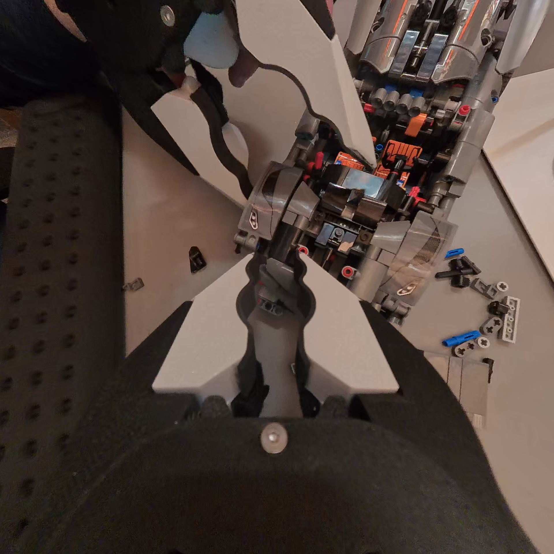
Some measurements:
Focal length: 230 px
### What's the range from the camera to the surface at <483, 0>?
13.5 cm

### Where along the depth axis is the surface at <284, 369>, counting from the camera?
17.2 cm

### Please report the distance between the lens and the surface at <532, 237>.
17.6 cm

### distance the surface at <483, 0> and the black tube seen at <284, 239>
18.0 cm

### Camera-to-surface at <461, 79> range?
15.4 cm

